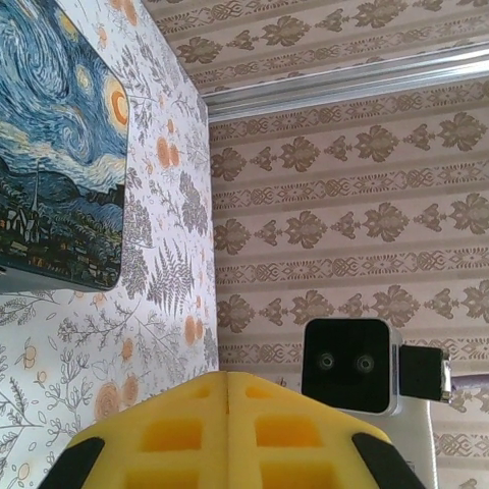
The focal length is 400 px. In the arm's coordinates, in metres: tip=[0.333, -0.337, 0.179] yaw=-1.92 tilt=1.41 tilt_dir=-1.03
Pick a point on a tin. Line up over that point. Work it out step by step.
Tin: at (2, 132)
Where the gripper would land: left of the image
Error right in the image ~ -0.006 m, ignoring height (the point only appears right of the landing spot because of the viewpoint)
Error up in the image ~ 0.092 m
Image right, in the arm's axes = (cos(yaw), sin(yaw)) = (cos(-1.92), sin(-1.92)) = (-0.342, -0.940)
Image up, in the arm's axes = (-sin(yaw), cos(yaw)) = (0.940, -0.342)
Move = error right * image right + error up * image up = -0.006 * (-0.342, -0.940) + 0.092 * (0.940, -0.342) = (0.089, -0.026) m
Target = tip + move = (0.333, -0.337) + (0.089, -0.026) = (0.422, -0.363) m
Length of the move = sqrt(0.089**2 + (-0.026)**2) = 0.093 m
Lined up before the move (within 0.02 m)? 0.093 >= 0.02, so no
